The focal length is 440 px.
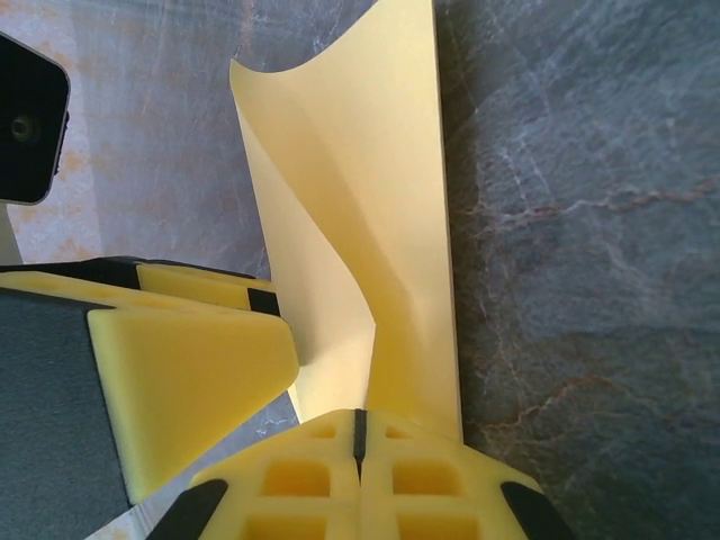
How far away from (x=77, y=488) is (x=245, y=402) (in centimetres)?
3.2

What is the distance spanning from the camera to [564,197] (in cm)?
7.0

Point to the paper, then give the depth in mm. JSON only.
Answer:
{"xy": [383, 203], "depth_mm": 98}

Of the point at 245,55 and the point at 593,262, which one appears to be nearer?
the point at 593,262

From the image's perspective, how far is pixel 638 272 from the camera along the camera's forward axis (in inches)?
2.44

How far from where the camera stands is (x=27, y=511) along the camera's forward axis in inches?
3.05

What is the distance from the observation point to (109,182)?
0.471 metres

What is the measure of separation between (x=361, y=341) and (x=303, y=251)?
30 millimetres

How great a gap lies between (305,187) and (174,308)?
49 mm

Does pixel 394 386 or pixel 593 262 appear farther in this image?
pixel 394 386

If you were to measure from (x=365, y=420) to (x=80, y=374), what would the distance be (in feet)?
0.168

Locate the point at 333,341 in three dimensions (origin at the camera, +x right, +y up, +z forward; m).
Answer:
(-0.008, -0.019, 0.110)

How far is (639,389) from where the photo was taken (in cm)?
6.4

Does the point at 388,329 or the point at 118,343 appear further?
the point at 388,329

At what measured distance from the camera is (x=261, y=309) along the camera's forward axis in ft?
0.448

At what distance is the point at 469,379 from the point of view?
0.090 meters

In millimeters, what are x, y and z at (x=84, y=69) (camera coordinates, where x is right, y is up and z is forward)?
(-349, 246, 543)

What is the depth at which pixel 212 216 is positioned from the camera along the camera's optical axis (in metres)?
0.208
